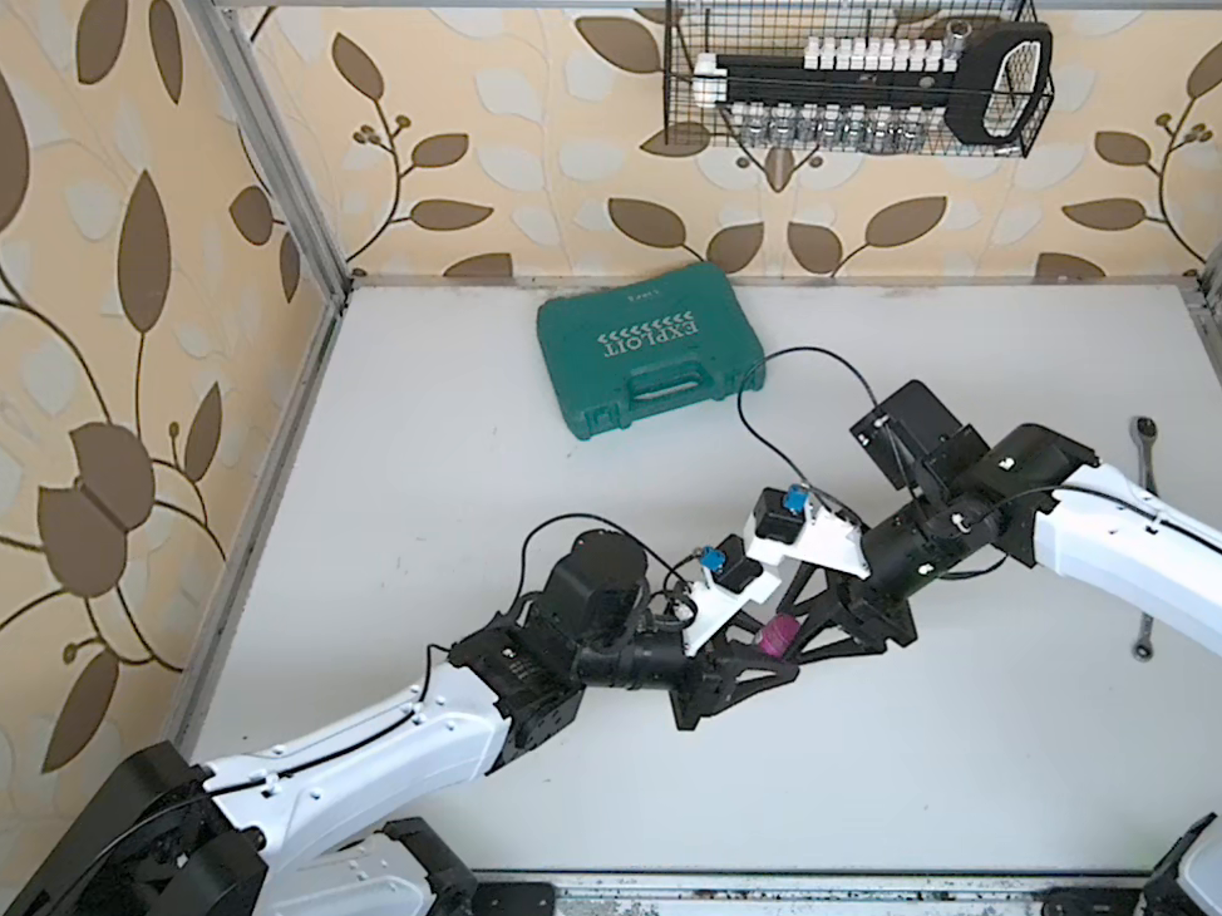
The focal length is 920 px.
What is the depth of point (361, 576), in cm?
97.1
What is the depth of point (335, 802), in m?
0.482
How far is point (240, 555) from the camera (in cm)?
103.8
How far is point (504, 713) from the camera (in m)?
0.584
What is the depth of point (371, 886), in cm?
59.5
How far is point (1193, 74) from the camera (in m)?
1.033
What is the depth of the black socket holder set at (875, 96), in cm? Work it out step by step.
Real span ≈ 11.5 cm
Edge pixels: (872, 37), (878, 155)
Apparent span = √((878 − 872)² + (155 − 37)²) = 118 px
Distance from the camera = focal length × real span / apparent span = 920 × 11.5 / 118 = 89.7 cm
